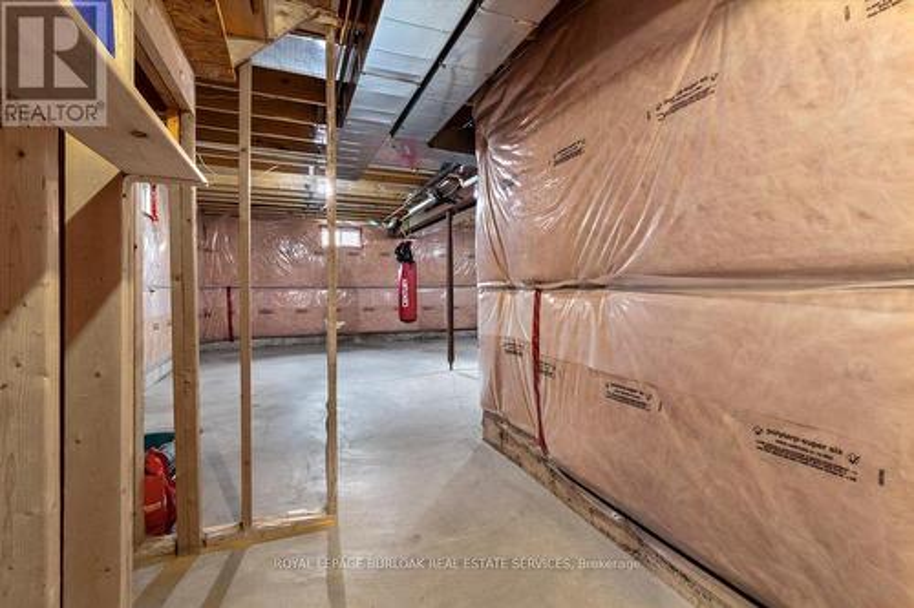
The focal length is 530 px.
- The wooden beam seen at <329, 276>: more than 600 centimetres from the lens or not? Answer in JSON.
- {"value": false}
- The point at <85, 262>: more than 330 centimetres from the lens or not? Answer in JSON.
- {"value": false}
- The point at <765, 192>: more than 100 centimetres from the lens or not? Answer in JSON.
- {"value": true}
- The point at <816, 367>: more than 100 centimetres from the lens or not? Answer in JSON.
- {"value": true}
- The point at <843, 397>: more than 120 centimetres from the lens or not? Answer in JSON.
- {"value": true}
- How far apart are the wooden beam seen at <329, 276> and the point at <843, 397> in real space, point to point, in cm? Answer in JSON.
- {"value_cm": 212.5}
